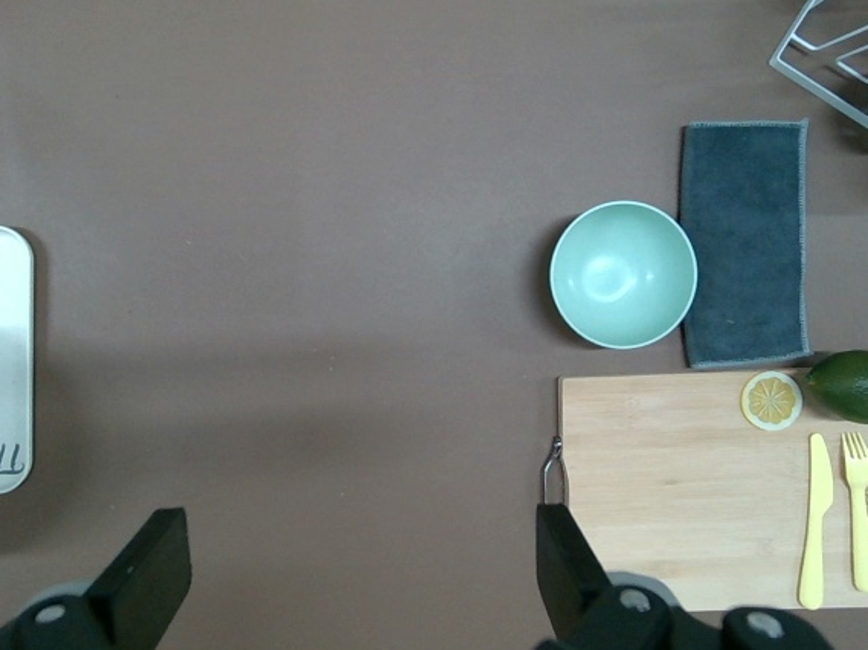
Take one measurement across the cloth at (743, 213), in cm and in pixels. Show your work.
Actual span ≈ 23.7 cm
Edge pixels: (742, 123), (747, 364)
Span in the image = √((747 - 742)² + (364 - 123)²) = 241 px
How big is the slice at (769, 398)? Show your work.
Actual span ≈ 5.9 cm
Edge pixels: (750, 379), (792, 422)
Span in the image = √((792 - 750)² + (422 - 379)²) = 60 px
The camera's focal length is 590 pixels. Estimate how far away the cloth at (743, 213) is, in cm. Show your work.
Depth = focal length × actual span / span in the image = 590 × 23.7 / 241 = 58.0 cm
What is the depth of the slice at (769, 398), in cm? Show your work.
Depth = focal length × actual span / span in the image = 590 × 5.9 / 60 = 58.0 cm
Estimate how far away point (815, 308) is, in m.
0.581
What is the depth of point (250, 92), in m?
0.577
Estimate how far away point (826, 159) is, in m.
0.578
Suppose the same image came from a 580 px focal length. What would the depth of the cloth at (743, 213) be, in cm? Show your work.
Depth = focal length × actual span / span in the image = 580 × 23.7 / 241 = 57.0 cm
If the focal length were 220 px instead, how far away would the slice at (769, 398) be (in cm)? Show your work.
Depth = focal length × actual span / span in the image = 220 × 5.9 / 60 = 21.6 cm
